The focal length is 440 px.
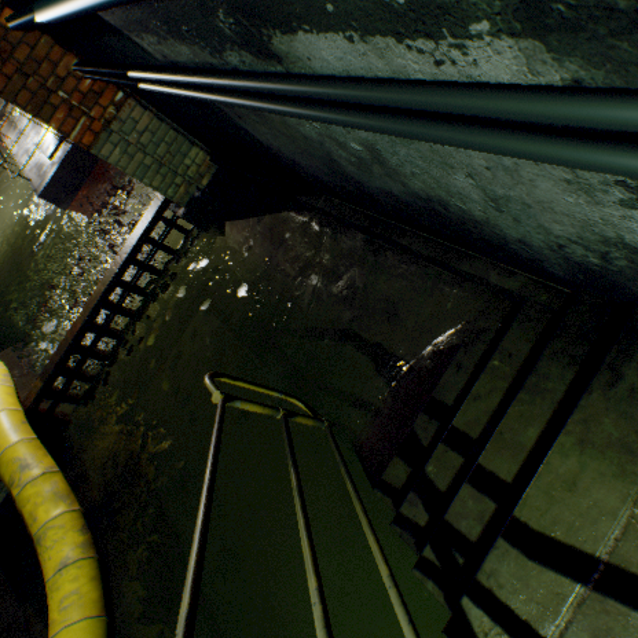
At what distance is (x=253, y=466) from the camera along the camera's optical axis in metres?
3.84

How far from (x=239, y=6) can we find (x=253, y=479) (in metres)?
3.42

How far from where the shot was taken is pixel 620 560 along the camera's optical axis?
1.43 meters

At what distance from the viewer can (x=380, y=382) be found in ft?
10.2

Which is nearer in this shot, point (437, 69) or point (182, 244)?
point (437, 69)

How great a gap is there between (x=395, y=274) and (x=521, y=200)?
1629 millimetres

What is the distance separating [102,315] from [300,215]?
4.20 meters

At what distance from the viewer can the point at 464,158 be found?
1319 mm

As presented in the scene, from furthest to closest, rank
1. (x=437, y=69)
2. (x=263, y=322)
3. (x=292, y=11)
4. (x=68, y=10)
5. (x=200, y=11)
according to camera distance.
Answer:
(x=263, y=322) > (x=68, y=10) > (x=200, y=11) > (x=292, y=11) > (x=437, y=69)

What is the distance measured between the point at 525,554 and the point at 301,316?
2.51 meters

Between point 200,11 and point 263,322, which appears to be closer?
point 200,11

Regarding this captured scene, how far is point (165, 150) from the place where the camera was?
172 inches

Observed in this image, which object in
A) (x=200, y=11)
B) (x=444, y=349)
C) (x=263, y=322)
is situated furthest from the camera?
(x=263, y=322)

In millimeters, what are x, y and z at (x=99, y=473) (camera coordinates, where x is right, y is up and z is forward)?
(-2299, -1588, 4942)

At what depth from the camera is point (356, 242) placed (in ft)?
10.7

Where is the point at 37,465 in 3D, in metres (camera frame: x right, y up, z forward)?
(-2.67, -1.36, 4.49)

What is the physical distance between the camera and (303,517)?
1.84 metres

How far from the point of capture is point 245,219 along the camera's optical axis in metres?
4.54

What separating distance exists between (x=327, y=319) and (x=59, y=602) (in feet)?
9.98

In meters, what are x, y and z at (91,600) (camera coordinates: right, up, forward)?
(-1.79, -2.19, 3.82)

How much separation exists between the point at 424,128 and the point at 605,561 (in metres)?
1.45

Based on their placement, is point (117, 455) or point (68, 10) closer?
point (68, 10)

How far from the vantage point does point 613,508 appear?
1.47 meters
